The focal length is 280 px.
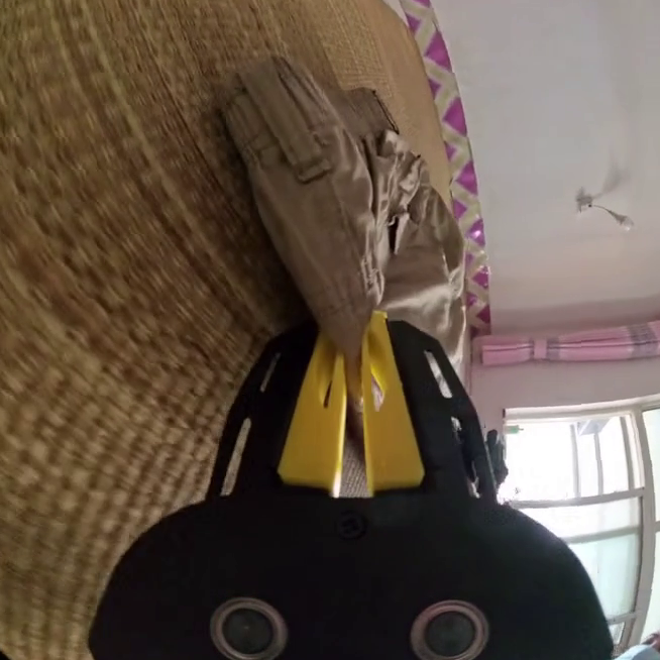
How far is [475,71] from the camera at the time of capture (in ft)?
4.05

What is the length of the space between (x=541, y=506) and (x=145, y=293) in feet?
10.15

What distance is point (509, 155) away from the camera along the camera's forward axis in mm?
1599

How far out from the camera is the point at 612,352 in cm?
200.6

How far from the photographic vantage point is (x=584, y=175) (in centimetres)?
140.6

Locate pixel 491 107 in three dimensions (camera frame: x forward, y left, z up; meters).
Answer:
(1.386, -1.094, 1.538)

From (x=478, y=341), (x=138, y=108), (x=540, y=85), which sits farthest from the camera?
(x=478, y=341)

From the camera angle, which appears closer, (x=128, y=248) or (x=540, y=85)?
(x=128, y=248)

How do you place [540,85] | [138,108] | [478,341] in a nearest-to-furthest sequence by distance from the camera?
[138,108], [540,85], [478,341]

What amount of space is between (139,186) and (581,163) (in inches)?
102.38

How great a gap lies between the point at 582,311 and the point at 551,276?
0.67 m

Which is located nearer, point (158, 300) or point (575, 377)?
point (158, 300)

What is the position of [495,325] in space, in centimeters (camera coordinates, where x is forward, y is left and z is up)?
(293.0, -188.5, 3.3)

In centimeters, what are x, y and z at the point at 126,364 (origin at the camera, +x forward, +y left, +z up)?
(11.3, 9.3, -1.7)

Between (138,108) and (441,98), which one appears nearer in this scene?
(138,108)

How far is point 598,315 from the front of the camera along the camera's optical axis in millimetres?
2214

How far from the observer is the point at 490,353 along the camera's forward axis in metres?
2.74

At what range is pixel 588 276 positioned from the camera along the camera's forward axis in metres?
1.99

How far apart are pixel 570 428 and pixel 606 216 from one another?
2097 mm

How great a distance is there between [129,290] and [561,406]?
10.618 feet

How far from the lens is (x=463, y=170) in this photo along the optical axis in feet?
5.92

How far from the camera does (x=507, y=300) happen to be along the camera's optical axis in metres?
2.61

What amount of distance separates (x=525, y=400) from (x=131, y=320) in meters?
3.17
